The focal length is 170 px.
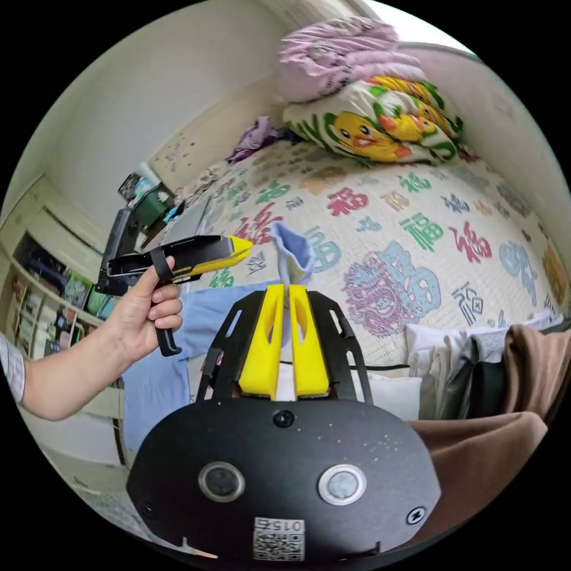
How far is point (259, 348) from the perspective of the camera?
0.245 feet

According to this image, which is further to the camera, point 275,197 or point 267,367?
point 275,197

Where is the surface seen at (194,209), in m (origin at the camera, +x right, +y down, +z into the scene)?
(-0.819, -0.726, 1.239)

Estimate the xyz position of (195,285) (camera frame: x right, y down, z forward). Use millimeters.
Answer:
(-389, -23, 649)

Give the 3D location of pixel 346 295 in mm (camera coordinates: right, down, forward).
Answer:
(138, 11, 371)

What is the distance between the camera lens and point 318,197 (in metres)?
0.577

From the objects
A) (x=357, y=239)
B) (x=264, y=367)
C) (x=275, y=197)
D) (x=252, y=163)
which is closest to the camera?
(x=264, y=367)

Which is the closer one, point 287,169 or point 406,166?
point 406,166

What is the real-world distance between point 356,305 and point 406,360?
15.9 cm

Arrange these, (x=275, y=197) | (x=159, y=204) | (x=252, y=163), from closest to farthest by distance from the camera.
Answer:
(x=275, y=197) < (x=252, y=163) < (x=159, y=204)

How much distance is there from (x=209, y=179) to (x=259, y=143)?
608 mm

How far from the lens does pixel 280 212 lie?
2.054 feet

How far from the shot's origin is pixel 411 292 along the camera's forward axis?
30.6 centimetres

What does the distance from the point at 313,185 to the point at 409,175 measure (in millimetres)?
407

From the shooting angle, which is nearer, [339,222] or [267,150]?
[339,222]

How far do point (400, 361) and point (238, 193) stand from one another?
1143mm

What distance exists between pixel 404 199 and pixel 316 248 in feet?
1.157

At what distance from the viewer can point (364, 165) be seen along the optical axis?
575 millimetres

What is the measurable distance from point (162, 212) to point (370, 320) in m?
2.434

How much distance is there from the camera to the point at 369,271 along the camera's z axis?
1.220ft

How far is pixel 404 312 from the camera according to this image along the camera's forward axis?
0.973 feet

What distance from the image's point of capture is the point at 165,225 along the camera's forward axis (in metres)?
1.528

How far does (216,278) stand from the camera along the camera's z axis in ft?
1.991
